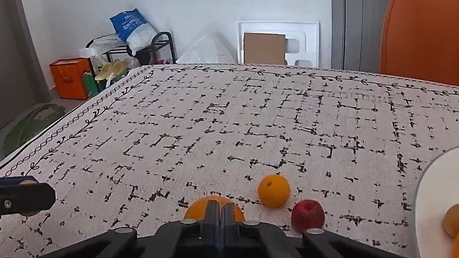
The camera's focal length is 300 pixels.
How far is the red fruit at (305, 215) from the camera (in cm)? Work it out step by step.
Real size ~ 2.4 cm
Edges: (290, 219), (324, 212)
Size in the image = sqrt((324 - 290)**2 + (219 - 212)**2) = 35 px
Depth = focal length * real size / size in the image = 300 * 2.4 / 35 = 20.6 cm
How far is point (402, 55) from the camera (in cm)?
51.6
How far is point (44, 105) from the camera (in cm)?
239.2
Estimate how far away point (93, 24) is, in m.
2.030
